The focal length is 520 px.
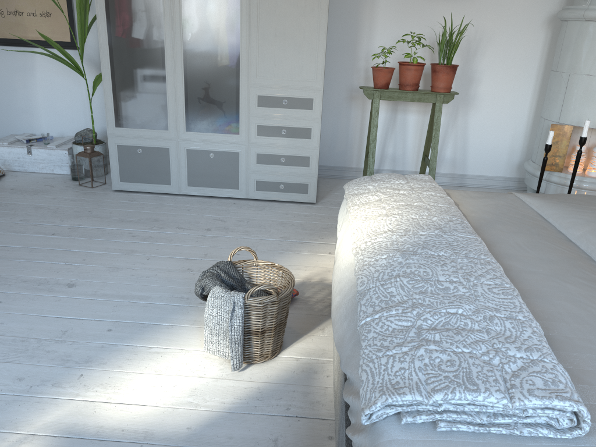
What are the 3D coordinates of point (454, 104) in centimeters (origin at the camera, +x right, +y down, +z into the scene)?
(121, -99, 399)

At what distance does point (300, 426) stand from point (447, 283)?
0.71 metres

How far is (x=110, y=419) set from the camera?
1.60 meters

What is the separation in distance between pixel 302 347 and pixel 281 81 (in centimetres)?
191

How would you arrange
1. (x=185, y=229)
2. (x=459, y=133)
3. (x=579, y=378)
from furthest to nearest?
1. (x=459, y=133)
2. (x=185, y=229)
3. (x=579, y=378)

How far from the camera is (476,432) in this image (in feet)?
2.88

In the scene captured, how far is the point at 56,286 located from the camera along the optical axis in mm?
2359

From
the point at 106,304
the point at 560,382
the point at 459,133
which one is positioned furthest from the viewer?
the point at 459,133

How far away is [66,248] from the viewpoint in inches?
108

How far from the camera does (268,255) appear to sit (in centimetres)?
277

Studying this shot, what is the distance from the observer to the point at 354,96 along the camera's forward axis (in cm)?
402

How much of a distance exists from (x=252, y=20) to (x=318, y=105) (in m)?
0.65

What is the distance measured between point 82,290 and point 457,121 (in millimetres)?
3020

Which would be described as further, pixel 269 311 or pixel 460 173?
pixel 460 173

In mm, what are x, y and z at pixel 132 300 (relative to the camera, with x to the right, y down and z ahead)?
(-726, 298, 2272)

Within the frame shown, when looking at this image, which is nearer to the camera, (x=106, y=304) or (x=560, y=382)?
(x=560, y=382)

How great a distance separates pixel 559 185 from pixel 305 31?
1.97m

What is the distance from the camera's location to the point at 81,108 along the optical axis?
13.7 ft

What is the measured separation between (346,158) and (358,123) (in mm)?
296

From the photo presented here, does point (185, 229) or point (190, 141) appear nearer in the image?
point (185, 229)

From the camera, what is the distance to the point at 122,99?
5905 mm

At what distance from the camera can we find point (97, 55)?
13.2ft

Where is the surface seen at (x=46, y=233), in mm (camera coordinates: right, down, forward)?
(-1409, 4, 2896)
